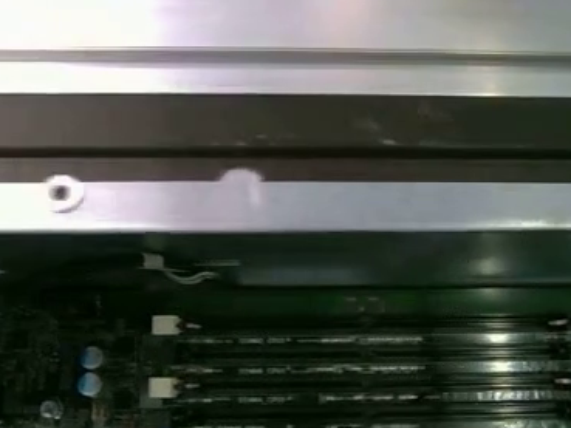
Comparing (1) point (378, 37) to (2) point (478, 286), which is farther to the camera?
(1) point (378, 37)

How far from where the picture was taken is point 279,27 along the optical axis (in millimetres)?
276

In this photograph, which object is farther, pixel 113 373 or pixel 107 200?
pixel 113 373

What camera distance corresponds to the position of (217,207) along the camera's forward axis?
0.080m

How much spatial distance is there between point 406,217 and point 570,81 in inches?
9.08

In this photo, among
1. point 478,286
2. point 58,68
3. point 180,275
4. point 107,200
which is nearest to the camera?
point 107,200

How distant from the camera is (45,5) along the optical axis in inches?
10.58

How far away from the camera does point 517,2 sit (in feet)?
0.935

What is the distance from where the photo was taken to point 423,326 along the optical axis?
0.739ft

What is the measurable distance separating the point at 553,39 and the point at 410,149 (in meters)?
0.237

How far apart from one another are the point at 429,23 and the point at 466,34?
0.018m

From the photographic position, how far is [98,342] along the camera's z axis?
0.729 ft

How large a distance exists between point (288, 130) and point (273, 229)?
0.013 metres

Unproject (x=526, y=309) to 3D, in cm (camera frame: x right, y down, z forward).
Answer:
(9.0, 3.6, 22.7)

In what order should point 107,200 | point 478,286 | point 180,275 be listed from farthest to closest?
1. point 478,286
2. point 180,275
3. point 107,200

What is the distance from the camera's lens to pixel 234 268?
0.212m

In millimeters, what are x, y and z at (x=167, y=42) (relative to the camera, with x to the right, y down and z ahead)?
(-51, -75, 269)

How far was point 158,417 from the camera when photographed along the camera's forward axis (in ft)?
0.656

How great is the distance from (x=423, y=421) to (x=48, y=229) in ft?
0.576

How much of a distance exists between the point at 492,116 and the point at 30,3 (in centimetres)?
24.6

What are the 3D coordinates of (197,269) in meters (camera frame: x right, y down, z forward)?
(-0.029, 0.019, 0.206)

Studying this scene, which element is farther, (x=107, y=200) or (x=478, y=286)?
(x=478, y=286)

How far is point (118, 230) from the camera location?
0.079 m
